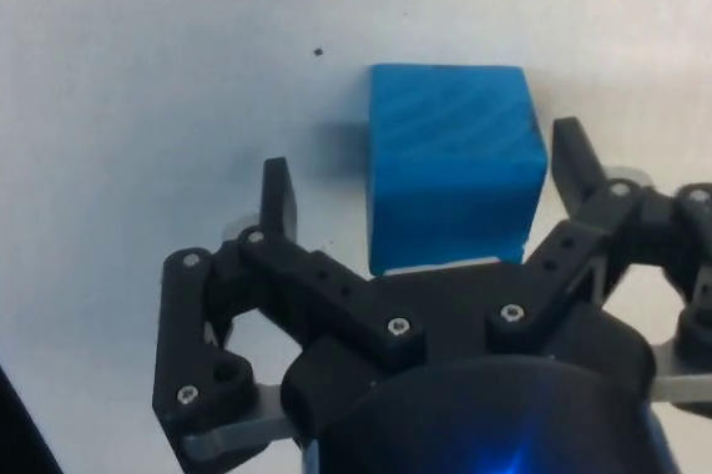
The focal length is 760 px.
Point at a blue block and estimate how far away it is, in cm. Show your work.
Position in the image: (450, 164)
Endpoints: (368, 170), (545, 170)
Size in pixels = 545 - 368 = 177 px
Real size ≈ 5.1 cm
Depth = focal length · real size / size in pixels = 760 · 5.1 / 177 = 21.9 cm
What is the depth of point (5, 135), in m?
0.28
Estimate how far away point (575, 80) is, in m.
0.25
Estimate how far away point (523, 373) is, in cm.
11.7
